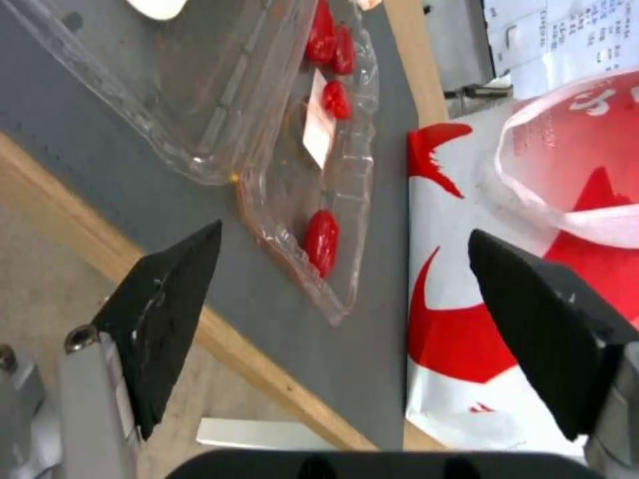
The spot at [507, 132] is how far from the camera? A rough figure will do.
32 cm.

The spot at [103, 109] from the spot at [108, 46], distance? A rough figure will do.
2 cm.

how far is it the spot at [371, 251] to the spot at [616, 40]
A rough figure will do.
331 cm.

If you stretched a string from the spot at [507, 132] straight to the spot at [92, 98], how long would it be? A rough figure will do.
35 cm.

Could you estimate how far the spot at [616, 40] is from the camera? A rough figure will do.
245 cm.

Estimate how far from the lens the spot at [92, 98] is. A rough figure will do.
11 cm.

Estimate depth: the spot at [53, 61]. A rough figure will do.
10 cm.

